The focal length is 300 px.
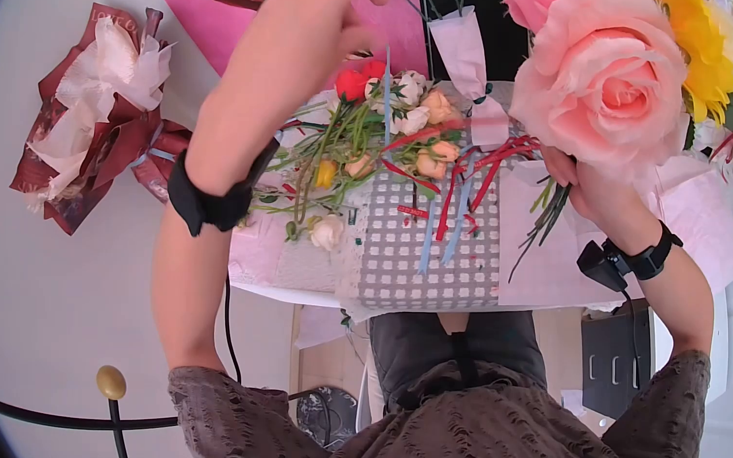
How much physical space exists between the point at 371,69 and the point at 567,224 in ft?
1.343

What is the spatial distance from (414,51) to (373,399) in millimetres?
749

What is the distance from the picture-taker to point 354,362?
1200 mm

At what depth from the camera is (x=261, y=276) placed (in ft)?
1.488

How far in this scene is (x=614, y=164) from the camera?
10.6cm

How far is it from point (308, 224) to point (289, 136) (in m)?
0.215

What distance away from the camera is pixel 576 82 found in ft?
0.272

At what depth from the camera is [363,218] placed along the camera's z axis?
17.45 inches

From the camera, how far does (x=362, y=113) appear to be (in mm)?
385

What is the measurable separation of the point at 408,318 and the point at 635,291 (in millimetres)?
485

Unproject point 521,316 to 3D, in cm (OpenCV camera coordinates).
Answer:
(35.9, 21.3, 61.8)

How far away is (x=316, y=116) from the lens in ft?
1.751

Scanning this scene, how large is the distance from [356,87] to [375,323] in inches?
20.52

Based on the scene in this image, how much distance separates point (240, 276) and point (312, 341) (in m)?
0.882

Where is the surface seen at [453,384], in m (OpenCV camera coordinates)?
(0.147, 0.281, 0.466)

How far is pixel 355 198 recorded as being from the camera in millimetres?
458

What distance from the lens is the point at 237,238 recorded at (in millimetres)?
476

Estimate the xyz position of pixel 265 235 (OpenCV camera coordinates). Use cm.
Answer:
(-16.5, 1.2, 46.9)
